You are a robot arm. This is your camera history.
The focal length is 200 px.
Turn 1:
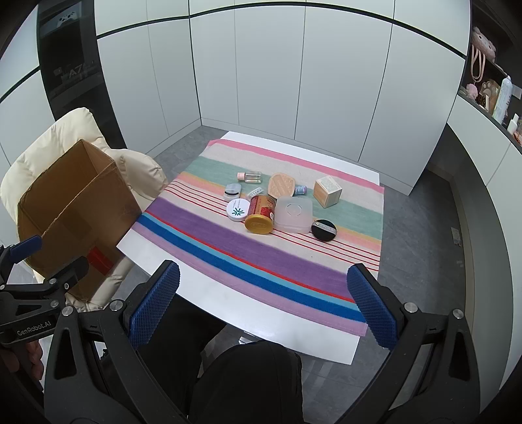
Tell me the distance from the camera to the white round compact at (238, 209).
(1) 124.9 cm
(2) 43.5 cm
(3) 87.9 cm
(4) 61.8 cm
2
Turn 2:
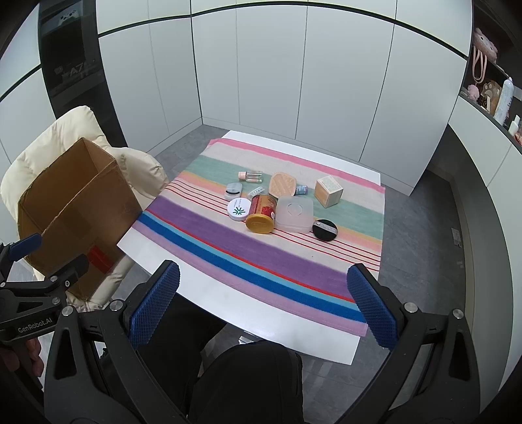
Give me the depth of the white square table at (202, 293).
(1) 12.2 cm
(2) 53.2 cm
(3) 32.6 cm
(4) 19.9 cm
3
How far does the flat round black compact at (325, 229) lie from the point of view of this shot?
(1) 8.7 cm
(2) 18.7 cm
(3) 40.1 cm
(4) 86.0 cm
3
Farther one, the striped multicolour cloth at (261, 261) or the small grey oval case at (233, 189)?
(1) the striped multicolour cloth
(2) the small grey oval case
2
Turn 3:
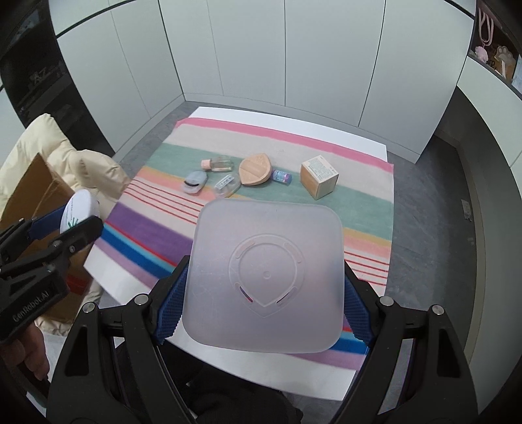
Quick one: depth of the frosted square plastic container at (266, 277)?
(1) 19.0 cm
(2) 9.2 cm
2
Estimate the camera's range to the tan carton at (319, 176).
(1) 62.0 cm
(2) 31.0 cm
2
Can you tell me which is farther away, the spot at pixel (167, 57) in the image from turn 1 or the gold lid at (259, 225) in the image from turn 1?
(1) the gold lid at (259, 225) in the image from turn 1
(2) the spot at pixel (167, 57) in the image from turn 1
2
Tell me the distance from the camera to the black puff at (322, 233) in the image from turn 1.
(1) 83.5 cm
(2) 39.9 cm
2
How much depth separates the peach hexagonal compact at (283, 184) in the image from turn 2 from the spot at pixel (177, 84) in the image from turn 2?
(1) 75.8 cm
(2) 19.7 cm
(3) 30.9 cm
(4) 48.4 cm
1
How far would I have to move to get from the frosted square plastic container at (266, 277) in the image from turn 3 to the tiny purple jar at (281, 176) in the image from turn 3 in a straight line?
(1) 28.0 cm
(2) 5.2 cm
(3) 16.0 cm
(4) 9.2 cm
1
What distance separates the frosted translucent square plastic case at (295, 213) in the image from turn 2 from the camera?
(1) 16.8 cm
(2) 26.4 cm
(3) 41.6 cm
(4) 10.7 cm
3
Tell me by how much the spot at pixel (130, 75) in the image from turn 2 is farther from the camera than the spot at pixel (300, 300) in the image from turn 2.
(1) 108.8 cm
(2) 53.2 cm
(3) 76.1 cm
2
